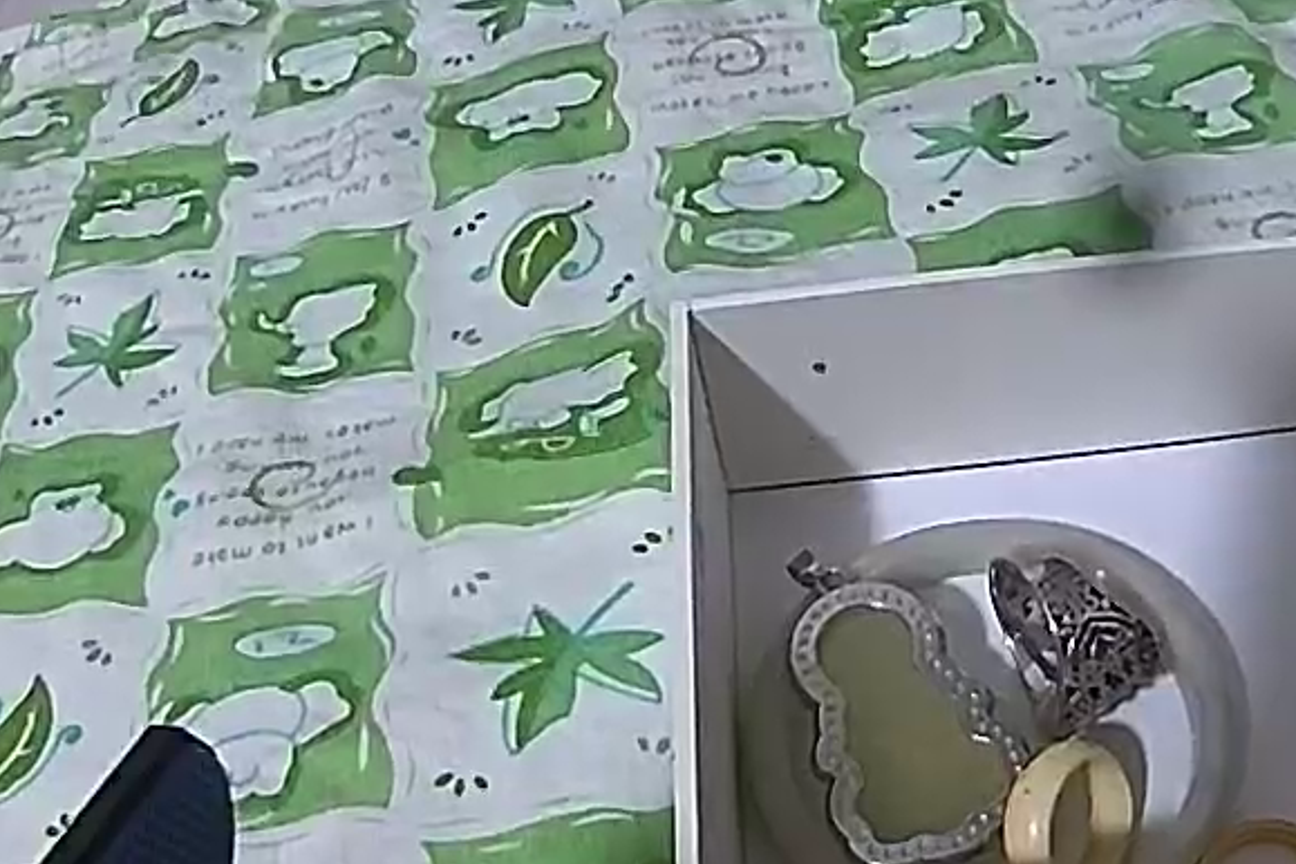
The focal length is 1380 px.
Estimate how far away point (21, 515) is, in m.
0.233
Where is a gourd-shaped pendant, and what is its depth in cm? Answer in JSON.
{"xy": [891, 733], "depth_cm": 18.1}
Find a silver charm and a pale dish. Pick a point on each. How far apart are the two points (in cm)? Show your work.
Silver charm: at (1080, 618), depth ≈ 18.4 cm
Pale dish: at (1205, 659), depth ≈ 19.2 cm
Difference in the image plane ≈ 2.3 cm
Depth difference = 19.2 − 18.4 = 0.8 cm
Total distance = √(difference in the image plane² + depth difference²) = √(2.3² + 0.8²) = 2.4 cm
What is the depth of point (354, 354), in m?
0.256
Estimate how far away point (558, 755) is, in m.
0.192
